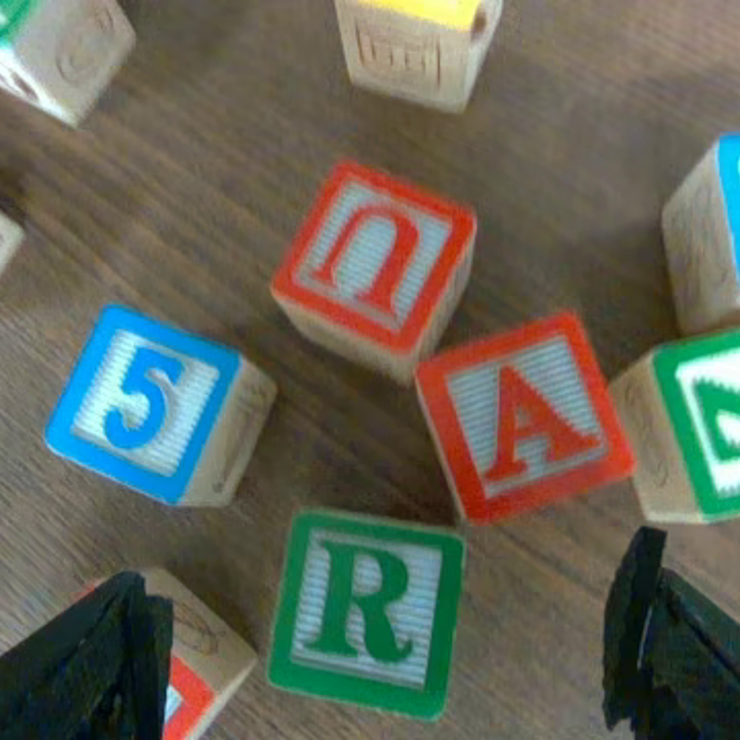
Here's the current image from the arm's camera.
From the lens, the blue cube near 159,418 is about 12.2 cm away.
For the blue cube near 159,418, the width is 3.9 cm.
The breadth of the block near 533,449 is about 3.1 cm.
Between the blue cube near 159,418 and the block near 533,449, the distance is 6.7 cm.
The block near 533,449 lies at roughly 11.3 cm from the camera.
